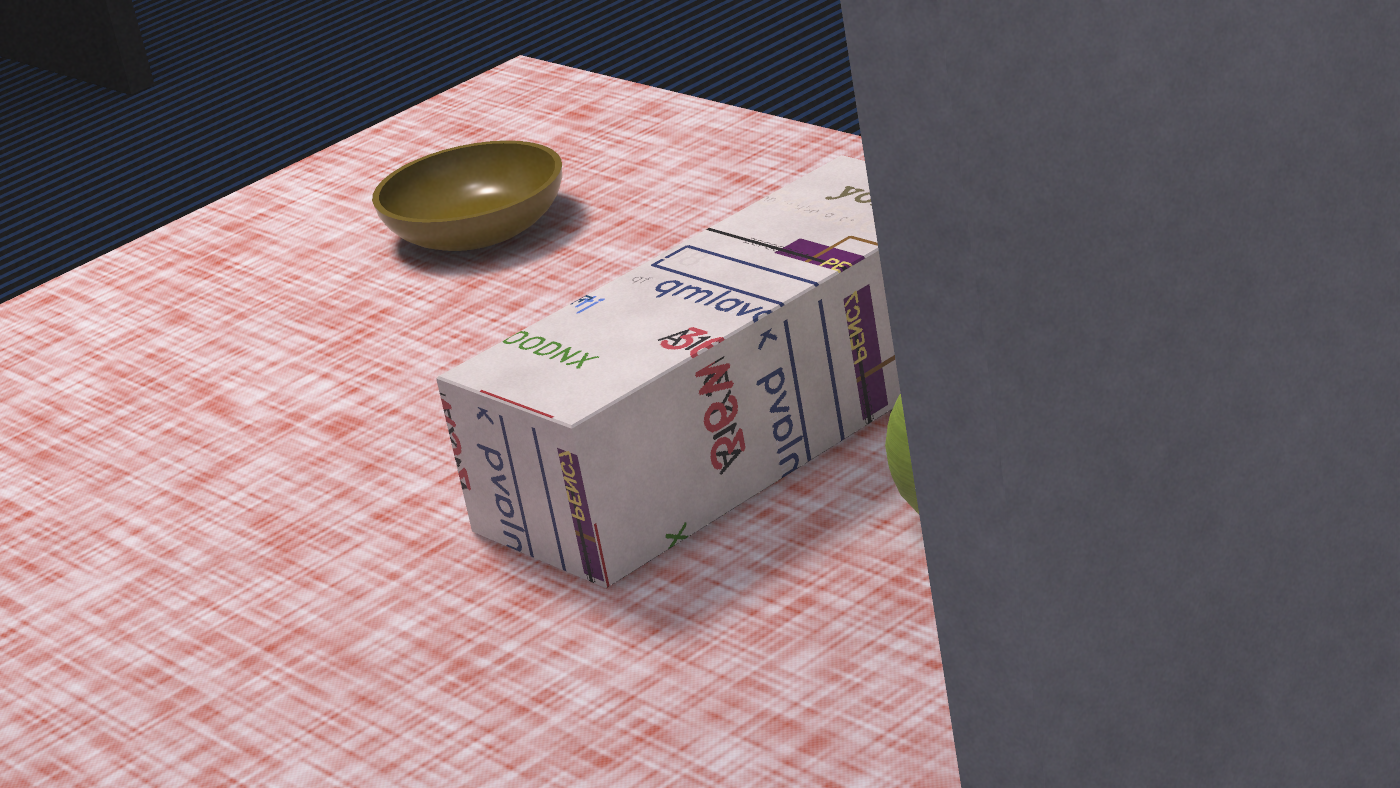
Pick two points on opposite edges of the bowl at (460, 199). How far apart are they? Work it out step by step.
Actual size: about 7.9 cm
Edges: (381, 219), (561, 174)
Size in the image = sqrt((561 - 381)^2 + (219 - 174)^2) = 186 px
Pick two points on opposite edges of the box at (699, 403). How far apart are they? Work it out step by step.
Actual size: about 9.4 cm
Edges: (628, 273), (750, 496)
Size in the image = sqrt((750 - 628)^2 + (496 - 273)^2) = 254 px
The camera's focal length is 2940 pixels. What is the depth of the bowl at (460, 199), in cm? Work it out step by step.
Distance = focal length * actual size / size in the image = 2940 * 7.9 / 186 = 124.9 cm
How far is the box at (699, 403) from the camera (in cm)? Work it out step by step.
Distance = focal length * actual size / size in the image = 2940 * 9.4 / 254 = 108.8 cm
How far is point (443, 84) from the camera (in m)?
3.929
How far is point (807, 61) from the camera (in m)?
3.780
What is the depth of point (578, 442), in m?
0.967
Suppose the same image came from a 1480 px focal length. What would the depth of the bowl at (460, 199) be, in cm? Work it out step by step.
Distance = focal length * actual size / size in the image = 1480 * 7.9 / 186 = 62.9 cm
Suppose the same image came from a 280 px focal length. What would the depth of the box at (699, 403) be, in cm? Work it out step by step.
Distance = focal length * actual size / size in the image = 280 * 9.4 / 254 = 10.4 cm
